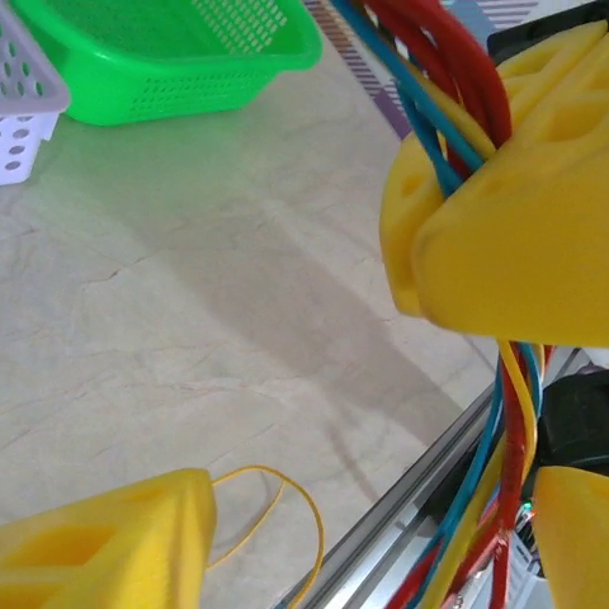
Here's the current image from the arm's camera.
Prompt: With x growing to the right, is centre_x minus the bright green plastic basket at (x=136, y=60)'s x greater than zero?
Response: yes

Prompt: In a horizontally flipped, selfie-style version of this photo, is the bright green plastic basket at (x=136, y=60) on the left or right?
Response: right

